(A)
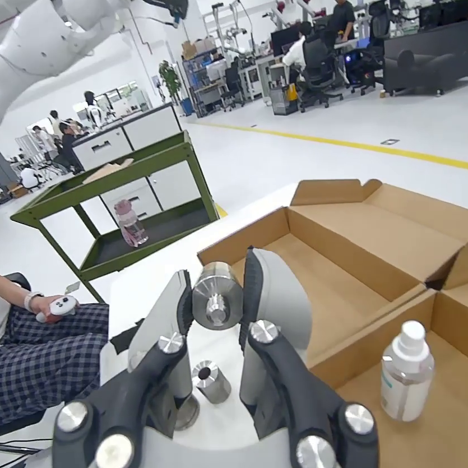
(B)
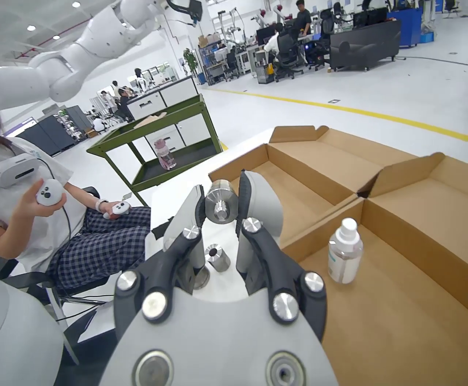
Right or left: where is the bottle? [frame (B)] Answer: right
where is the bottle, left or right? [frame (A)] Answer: right
